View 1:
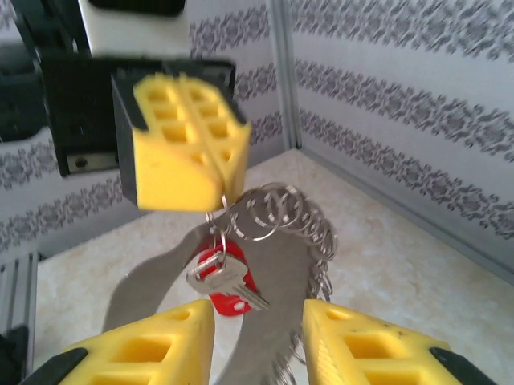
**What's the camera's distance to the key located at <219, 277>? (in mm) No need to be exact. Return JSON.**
{"answer_mm": 136}

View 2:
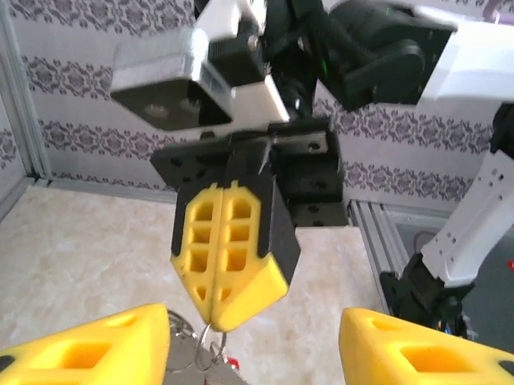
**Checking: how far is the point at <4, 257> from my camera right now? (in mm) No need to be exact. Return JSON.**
{"answer_mm": 577}

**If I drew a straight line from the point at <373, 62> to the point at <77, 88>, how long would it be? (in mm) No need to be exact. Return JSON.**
{"answer_mm": 641}

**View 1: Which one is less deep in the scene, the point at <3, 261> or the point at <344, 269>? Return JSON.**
{"answer": "point at <344, 269>"}

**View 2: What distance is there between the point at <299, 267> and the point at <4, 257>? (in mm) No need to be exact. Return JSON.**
{"answer_mm": 511}

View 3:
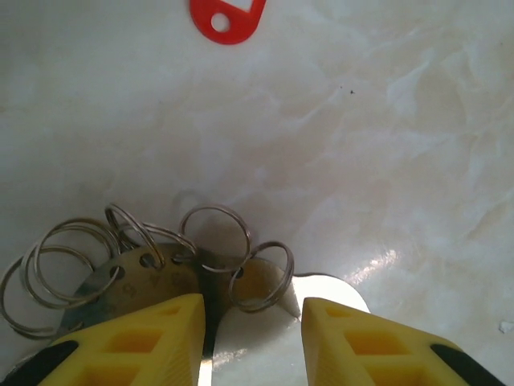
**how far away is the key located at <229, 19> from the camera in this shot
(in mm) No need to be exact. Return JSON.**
{"answer_mm": 98}

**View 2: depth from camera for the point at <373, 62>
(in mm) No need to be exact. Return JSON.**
{"answer_mm": 216}

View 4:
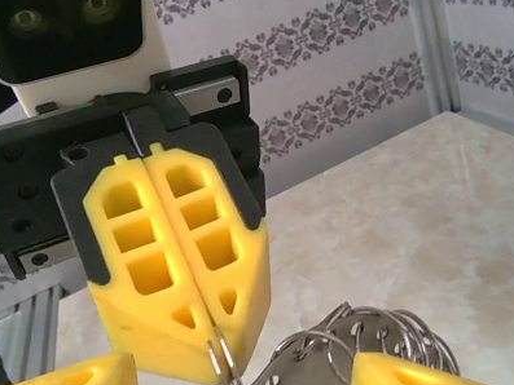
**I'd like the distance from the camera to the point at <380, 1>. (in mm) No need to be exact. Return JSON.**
{"answer_mm": 810}

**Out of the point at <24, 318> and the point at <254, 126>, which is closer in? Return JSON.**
{"answer": "point at <254, 126>"}

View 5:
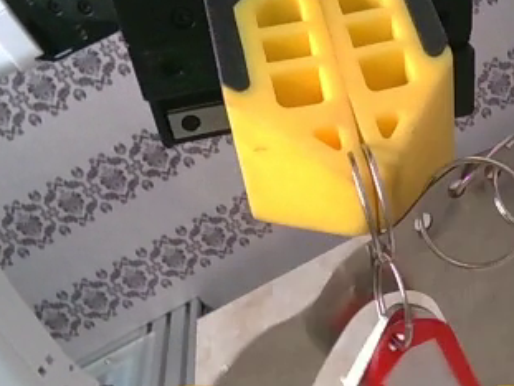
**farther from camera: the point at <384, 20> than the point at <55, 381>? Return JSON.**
{"answer": false}

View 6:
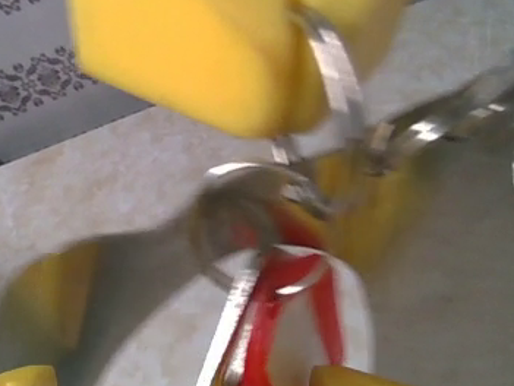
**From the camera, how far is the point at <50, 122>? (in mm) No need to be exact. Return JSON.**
{"answer_mm": 775}

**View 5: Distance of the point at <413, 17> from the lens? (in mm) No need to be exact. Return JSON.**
{"answer_mm": 141}

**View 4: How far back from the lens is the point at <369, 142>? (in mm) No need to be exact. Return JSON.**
{"answer_mm": 906}

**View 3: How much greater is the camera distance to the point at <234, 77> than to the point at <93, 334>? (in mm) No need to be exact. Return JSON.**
{"answer_mm": 32}

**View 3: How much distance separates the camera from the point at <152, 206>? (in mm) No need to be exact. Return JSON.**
{"answer_mm": 97}

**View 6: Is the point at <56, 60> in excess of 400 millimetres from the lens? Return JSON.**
{"answer": true}

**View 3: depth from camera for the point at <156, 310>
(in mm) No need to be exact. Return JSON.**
{"answer_mm": 79}

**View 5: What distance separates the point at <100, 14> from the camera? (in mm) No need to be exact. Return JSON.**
{"answer_mm": 270}

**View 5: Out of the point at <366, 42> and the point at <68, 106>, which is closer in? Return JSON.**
{"answer": "point at <366, 42>"}

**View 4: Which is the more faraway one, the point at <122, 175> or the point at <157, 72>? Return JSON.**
{"answer": "point at <157, 72>"}

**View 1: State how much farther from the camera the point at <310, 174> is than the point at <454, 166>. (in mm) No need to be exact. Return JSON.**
{"answer_mm": 270}

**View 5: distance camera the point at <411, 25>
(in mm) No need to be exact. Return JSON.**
{"answer_mm": 140}

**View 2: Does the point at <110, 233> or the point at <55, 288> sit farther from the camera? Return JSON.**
{"answer": "point at <110, 233>"}

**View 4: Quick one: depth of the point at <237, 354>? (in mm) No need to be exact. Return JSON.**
{"answer_mm": 126}

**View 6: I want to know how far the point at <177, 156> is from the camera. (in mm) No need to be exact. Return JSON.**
{"answer_mm": 668}

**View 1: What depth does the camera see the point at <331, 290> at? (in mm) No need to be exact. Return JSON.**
{"answer_mm": 531}

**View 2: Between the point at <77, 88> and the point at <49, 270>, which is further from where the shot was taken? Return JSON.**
{"answer": "point at <77, 88>"}

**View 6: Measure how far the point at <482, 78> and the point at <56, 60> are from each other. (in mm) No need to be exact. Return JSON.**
{"answer_mm": 508}

